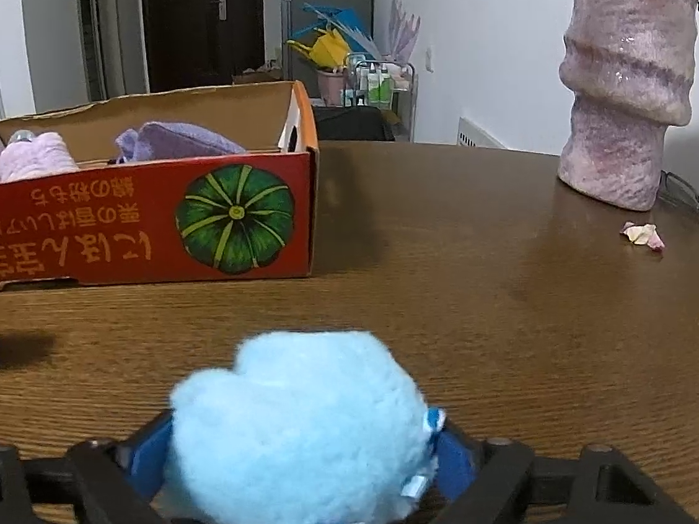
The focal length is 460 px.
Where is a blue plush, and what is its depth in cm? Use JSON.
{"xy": [294, 445], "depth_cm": 10.7}
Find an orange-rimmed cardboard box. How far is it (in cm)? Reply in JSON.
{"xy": [229, 215], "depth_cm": 22.2}
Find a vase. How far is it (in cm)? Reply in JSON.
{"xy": [628, 67], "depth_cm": 27.0}
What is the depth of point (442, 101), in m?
1.432
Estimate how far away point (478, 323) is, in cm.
21.8
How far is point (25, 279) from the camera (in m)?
0.239
